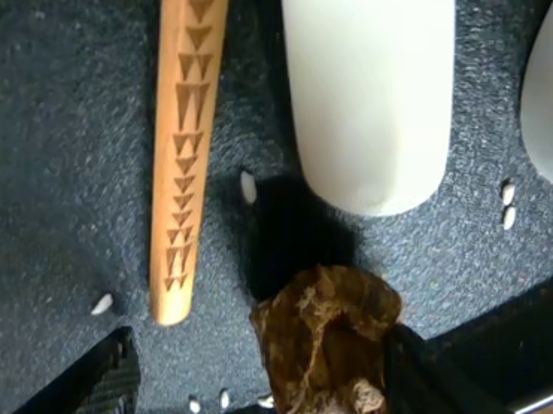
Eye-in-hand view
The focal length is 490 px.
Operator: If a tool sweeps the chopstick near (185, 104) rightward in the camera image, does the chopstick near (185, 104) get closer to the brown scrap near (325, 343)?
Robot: yes
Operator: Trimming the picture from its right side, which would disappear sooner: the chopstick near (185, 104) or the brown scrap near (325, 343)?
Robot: the brown scrap
